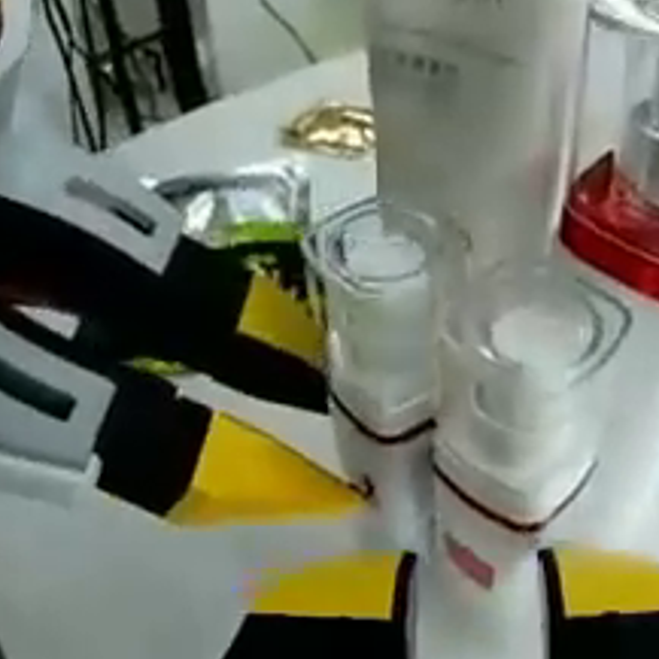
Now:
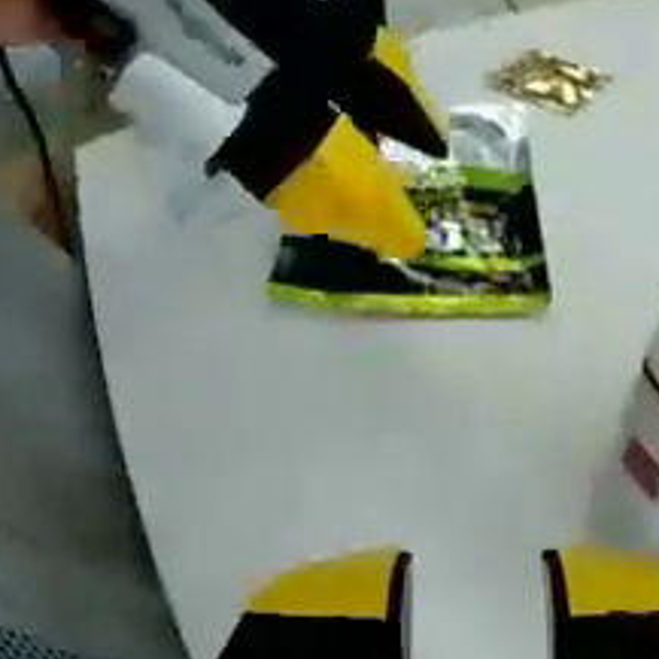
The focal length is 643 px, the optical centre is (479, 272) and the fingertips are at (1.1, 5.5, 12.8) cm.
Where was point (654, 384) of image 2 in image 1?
[338, 399]
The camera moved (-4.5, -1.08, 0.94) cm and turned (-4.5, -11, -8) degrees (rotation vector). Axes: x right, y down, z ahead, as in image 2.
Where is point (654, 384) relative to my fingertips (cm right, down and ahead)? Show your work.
Same point in image 1: (338, 399)
Lens distortion: small
Corrected for the turn = (338, 399) rotated by (4.5, 11, 8) degrees = (452, 333)
Shift in x = 452 − 654 = -202 px
Pixels from centre = 452 − 479 = -27 px
Depth = (focal length × move right − pixels from centre × move ahead) / shift = (643 × (-4.5) − (-27) × 0.94) / (-202) = (-2893.5 − (-25.38)) / (-202) = -2868.12 / (-202) = 14.2 cm
Right of the camera ≈ 4.0 cm
Down from the camera ≈ 2.6 cm
Offset = (right, down, depth) − fingertips = (4.0, 2.6, 14.2) − (1.1, 5.5, 12.8) = (2.9, -2.9, 1.4) cm
Would the fingertips close on that exact spot? no
